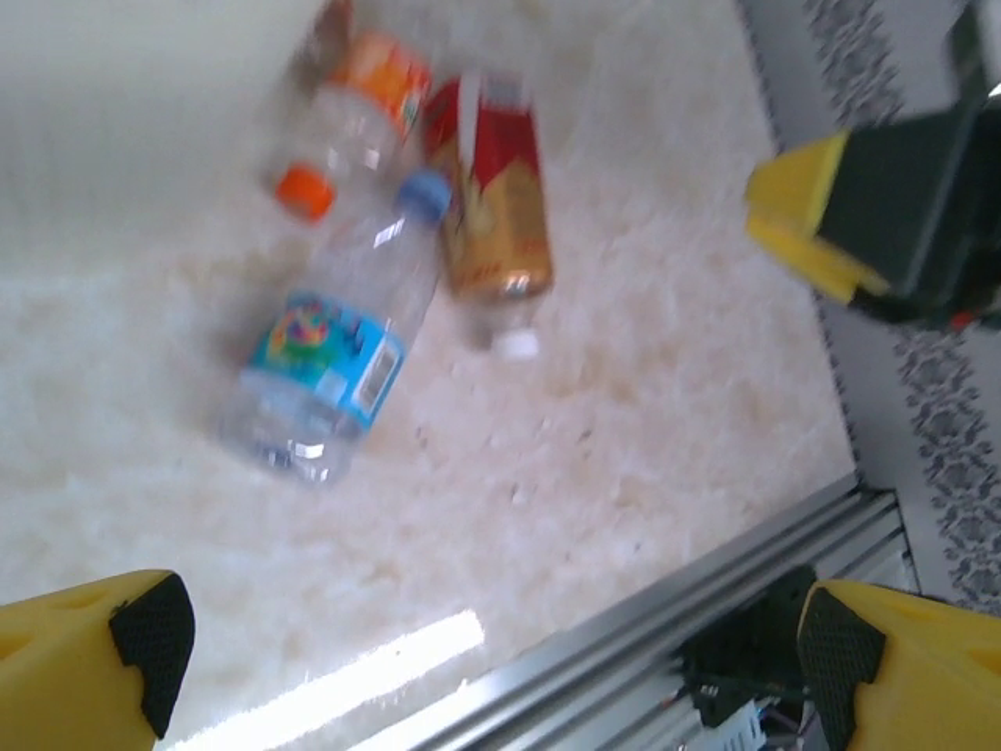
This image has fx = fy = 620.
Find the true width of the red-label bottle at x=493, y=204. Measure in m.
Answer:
roughly 0.059 m
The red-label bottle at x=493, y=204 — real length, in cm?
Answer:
roughly 14.1 cm
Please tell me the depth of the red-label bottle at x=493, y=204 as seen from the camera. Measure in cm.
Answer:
roughly 37.7 cm
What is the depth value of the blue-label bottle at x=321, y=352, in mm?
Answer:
roughly 293 mm
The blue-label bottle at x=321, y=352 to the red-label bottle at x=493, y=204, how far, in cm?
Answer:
roughly 15.1 cm
